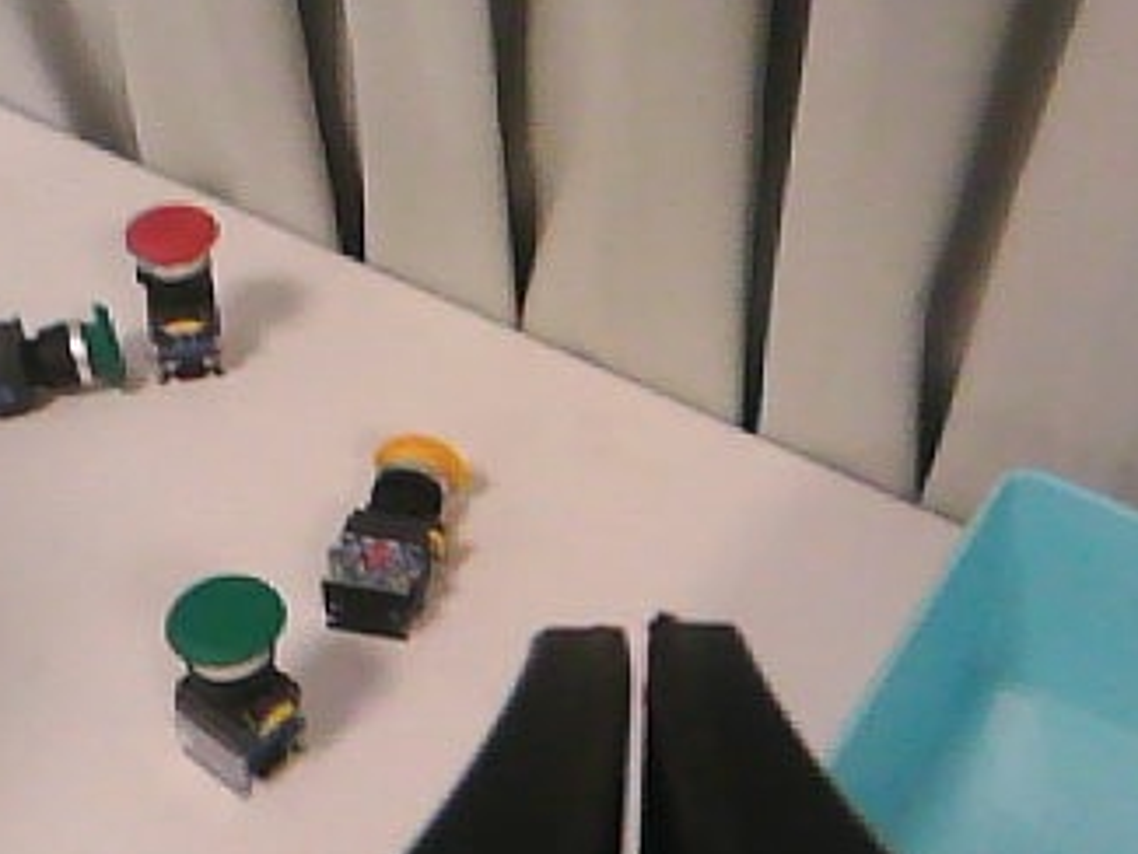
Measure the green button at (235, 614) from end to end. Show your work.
Real span: about 3.8 cm
Edges: (172, 647), (278, 593)
Span in pixels = sqrt((278 - 172)^2 + (647 - 593)^2) = 119 px
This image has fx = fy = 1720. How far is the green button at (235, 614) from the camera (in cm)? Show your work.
Distance = focal length * real span / span in pixels = 1720 * 3.8 / 119 = 54.9 cm
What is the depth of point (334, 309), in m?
0.800
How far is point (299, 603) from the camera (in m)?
0.670
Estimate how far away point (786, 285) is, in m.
0.675
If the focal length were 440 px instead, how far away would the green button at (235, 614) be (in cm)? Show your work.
Distance = focal length * real span / span in pixels = 440 * 3.8 / 119 = 14.1 cm
